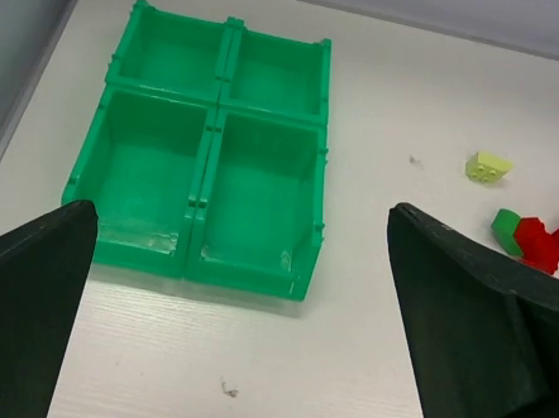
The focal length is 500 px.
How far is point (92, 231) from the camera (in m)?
0.15
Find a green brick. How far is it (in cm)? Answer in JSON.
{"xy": [505, 224], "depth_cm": 56.4}
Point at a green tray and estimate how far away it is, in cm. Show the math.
Pixel: (139, 167)
Edge pixels: (116, 265), (152, 95)
Apparent span = sqrt((152 - 116)**2 + (265 - 95)**2) = 174 px
Physical span ~ 17.5 cm
Distance from the camera = focal length * physical span / apparent span = 500 * 17.5 / 174 = 50.3 cm
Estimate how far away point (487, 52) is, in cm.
76.9
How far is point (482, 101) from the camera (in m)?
0.71
